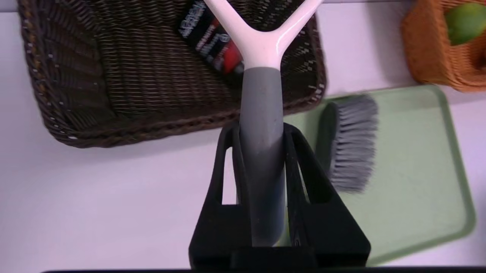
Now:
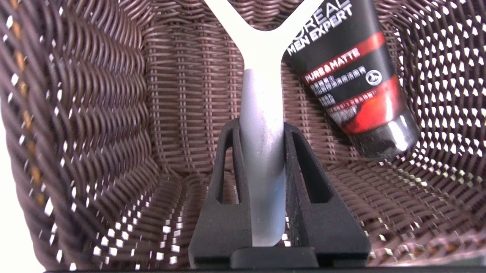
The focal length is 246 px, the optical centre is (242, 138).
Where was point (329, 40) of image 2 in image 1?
[200, 24]
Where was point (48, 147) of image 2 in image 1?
[47, 74]
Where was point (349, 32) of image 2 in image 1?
[207, 17]
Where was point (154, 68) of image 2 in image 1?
[105, 57]
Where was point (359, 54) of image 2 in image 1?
[215, 28]
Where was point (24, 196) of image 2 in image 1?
[37, 95]
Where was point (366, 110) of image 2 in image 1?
[229, 58]
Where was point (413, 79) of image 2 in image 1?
hidden
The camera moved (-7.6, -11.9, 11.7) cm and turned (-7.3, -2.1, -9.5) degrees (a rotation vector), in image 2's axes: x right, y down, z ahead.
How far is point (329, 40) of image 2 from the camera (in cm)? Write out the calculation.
Match in image 1: (200, 24)
Lens distortion: small
With the camera's turn undone = (200, 24) rotated by (7.3, 2.1, 9.5) degrees = (230, -21)
Parallax in x = 230 - 329 = -99 px
Pixels from centre = 230 - 242 = -12 px
Depth = (focal length * move right - pixels from centre * move ahead) / parallax = (246 * (-7.6) - (-12) * 11.7) / (-99) = (-1869.6 - (-140.4)) / (-99) = -1729.2 / (-99) = 17.5 cm
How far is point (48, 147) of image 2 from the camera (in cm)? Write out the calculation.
Match in image 1: (47, 74)
Lens distortion: small
With the camera's turn undone = (47, 74) rotated by (7.3, 2.1, 9.5) degrees = (68, 10)
Parallax in y = 10 - 147 = -137 px
Pixels from centre = 10 - 138 = -128 px
Depth = (focal length * move down - pixels from centre * move ahead) / parallax = (246 * (-11.9) - (-128) * 11.7) / (-137) = (-2927.4 - (-1497.6)) / (-137) = -1429.8 / (-137) = 10.4 cm
